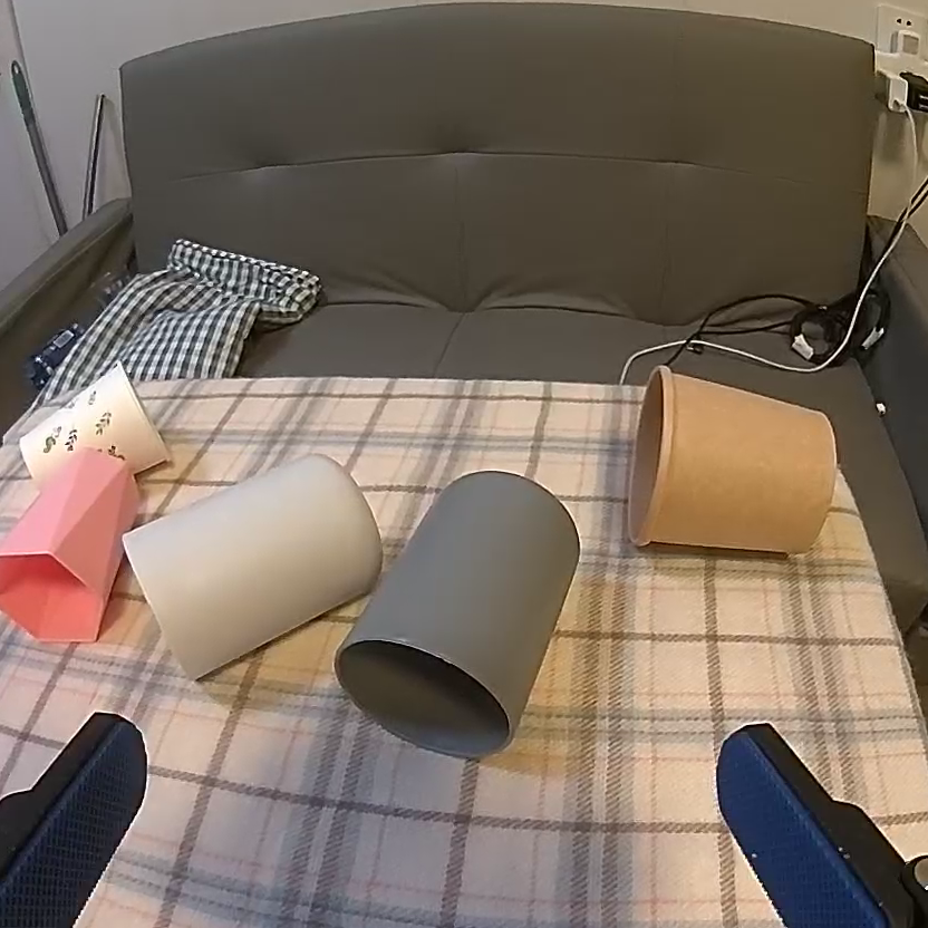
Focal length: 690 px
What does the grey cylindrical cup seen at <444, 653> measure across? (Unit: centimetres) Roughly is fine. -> 7 cm
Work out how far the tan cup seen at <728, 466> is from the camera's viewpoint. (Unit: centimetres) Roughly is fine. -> 28 cm
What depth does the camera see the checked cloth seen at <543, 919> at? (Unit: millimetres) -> 212 mm
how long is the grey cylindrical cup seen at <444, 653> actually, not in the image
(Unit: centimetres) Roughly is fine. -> 12 cm
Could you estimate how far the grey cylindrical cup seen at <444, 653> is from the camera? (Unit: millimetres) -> 222 mm
